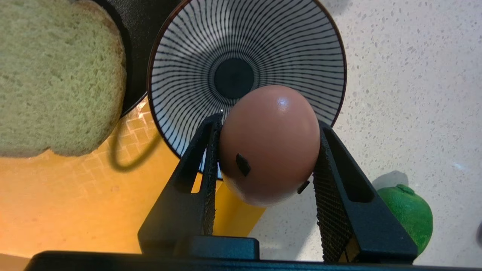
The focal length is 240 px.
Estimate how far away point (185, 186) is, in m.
0.085
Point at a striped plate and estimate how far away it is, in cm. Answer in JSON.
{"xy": [235, 45], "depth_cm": 16.3}
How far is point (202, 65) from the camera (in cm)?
15.6
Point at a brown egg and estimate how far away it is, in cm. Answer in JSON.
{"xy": [270, 132], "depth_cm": 9.2}
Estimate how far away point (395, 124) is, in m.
0.256
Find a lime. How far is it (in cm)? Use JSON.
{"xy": [409, 207], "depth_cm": 24.5}
